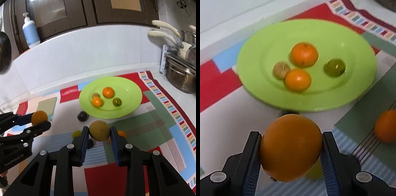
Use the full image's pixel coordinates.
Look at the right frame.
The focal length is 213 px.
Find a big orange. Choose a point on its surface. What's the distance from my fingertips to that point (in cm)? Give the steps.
Where the fingertips would meet: at (290, 138), depth ≈ 13.1 cm
Big orange: at (291, 148), depth ≈ 9.5 cm
Forward = object depth - fingertip depth = 9.5 - 13.1 = -3.6 cm
Right of the fingertips ≈ 0.1 cm
Down from the fingertips ≈ -0.5 cm
Total distance = √(forward² + right² + down²) = √((-3.6)² + 0.1² + (-0.5)²) = 3.6 cm
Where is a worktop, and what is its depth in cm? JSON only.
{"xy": [232, 122], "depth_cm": 26.6}
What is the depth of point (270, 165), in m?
0.096
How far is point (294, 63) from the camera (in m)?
0.320
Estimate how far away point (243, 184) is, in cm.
7.6
